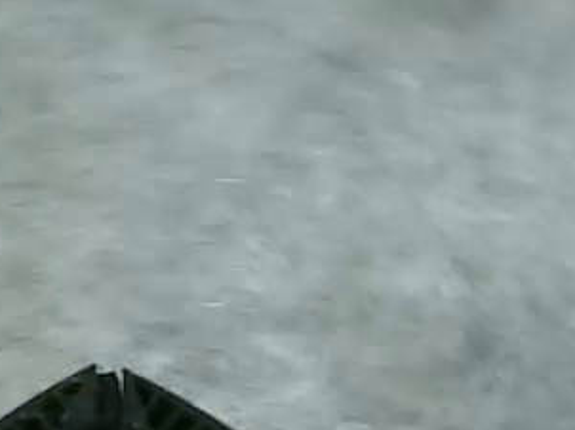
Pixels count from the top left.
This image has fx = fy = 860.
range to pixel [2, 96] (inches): 7.6
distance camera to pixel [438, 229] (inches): 8.3
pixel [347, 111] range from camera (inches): 7.8
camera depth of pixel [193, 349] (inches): 8.6
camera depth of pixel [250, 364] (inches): 8.7
